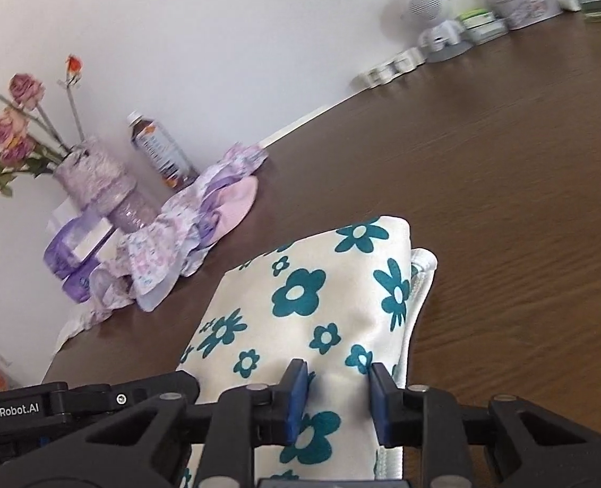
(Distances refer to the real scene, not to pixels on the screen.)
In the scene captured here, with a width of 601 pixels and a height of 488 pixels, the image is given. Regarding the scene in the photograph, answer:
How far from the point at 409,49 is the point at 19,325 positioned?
4.989ft

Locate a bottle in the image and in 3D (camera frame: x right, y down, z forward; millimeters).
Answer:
(159, 149), at (-265, -177, 696)

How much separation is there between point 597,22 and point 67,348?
0.988m

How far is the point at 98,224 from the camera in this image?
651 mm

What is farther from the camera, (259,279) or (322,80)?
(322,80)

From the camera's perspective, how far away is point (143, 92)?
0.685 m

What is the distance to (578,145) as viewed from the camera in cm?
22.6

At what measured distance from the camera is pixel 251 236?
43.5 cm

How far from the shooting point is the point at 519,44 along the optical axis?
0.432m

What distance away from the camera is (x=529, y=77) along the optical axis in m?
0.344

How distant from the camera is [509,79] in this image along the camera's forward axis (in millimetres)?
363

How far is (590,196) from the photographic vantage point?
0.188 meters

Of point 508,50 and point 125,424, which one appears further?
point 508,50

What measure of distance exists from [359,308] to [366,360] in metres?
0.023

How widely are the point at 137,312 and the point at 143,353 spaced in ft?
0.360

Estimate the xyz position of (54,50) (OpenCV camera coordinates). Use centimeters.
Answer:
(-51.3, -40.5, 63.1)

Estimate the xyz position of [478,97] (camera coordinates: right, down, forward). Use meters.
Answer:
(0.186, -0.161, 0.375)

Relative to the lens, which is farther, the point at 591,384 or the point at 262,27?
the point at 262,27
